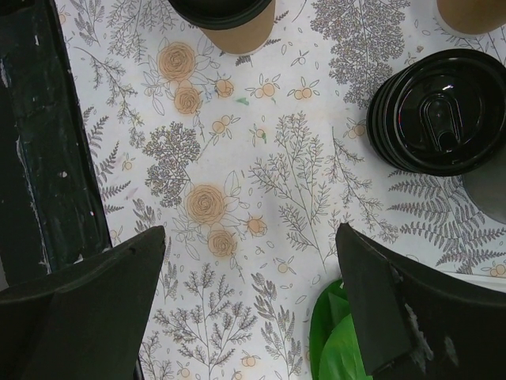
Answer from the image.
[request] Looking at this shot, is the black lid near (215, 15) on the left side of the fingertips? Answer yes or no.
[reply] yes
[request] Is the straight-line distance from the robot's fingertips to the takeout coffee near (238, 25) more than 320 millimeters? Answer yes or no.
[reply] no
